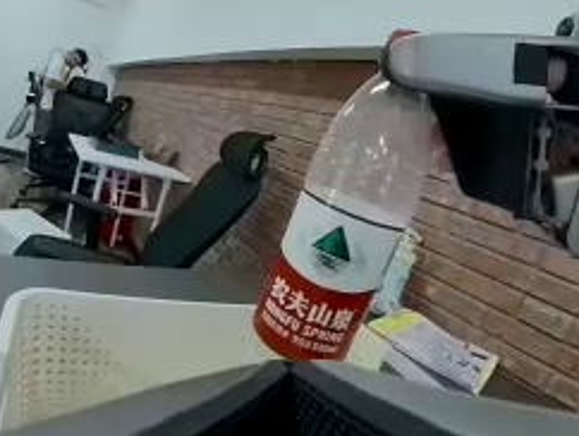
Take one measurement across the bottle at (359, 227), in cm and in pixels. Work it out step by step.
Actual size: about 5.7 cm
Edge pixels: (299, 200), (396, 245)
Apparent size = sqrt((396 - 299)^2 + (245 - 200)^2) = 107 px
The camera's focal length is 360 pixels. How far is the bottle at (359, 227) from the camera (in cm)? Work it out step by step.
Depth = focal length * actual size / apparent size = 360 * 5.7 / 107 = 19.2 cm
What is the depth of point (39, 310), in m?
0.262
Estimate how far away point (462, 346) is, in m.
0.744
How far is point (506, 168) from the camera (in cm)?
19.7
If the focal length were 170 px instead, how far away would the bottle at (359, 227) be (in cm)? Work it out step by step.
Depth = focal length * actual size / apparent size = 170 * 5.7 / 107 = 9.1 cm
